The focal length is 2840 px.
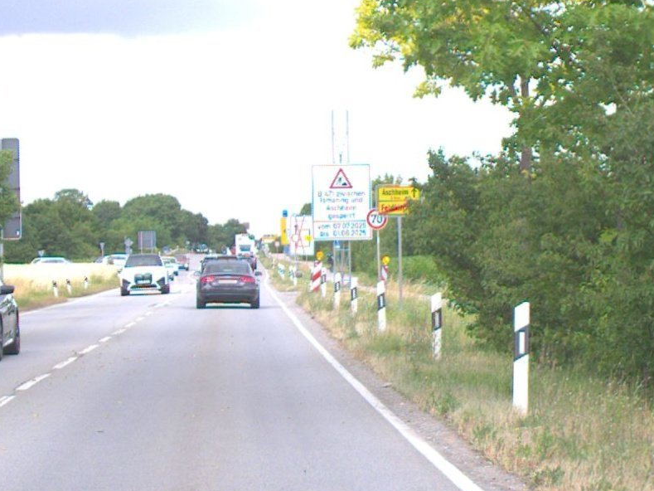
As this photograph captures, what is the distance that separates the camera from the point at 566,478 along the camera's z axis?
58.2 ft

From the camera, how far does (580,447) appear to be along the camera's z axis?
1881 centimetres

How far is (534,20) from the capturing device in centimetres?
2815

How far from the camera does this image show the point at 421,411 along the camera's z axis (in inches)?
1051

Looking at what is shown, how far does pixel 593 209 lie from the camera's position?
29740 millimetres
